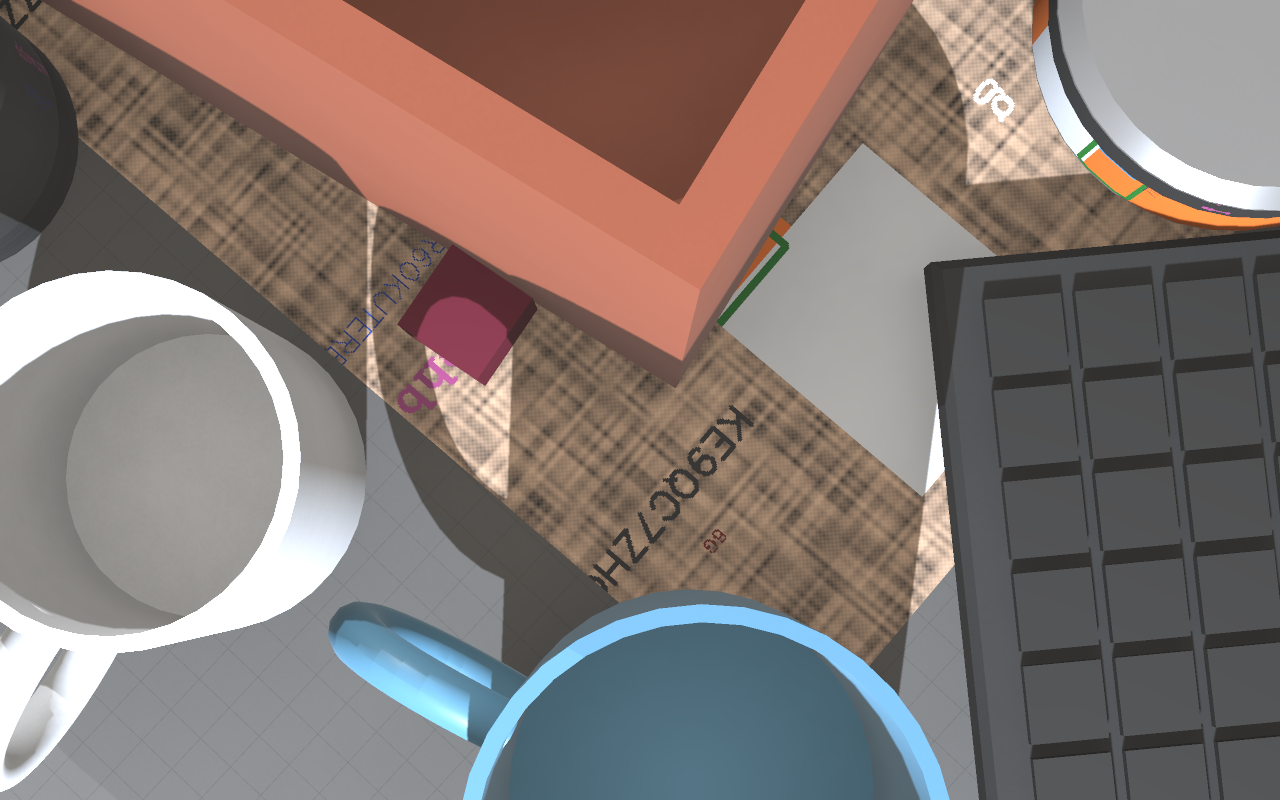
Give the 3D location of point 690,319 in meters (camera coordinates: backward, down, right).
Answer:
(-0.293, -0.012, 0.007)

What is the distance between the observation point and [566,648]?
0.33m

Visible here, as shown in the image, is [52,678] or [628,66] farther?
[628,66]

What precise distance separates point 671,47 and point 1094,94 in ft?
0.30

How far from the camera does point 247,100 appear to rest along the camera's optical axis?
37.3 cm

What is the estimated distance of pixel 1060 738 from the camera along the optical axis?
404mm

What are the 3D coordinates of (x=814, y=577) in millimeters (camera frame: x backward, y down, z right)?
(-424, 38, 37)

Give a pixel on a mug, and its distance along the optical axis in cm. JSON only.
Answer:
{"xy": [152, 485], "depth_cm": 42.1}

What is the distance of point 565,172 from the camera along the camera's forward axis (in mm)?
258

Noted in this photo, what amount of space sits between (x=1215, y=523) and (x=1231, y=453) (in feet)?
0.05

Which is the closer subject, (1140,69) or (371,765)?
(1140,69)

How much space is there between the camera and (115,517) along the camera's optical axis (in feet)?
1.38

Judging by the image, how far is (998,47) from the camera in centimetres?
43.2

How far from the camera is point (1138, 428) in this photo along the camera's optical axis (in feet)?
1.34

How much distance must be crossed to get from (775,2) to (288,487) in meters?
0.16

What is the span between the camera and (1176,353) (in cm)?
41.0

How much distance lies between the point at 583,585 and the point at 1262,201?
0.16 m
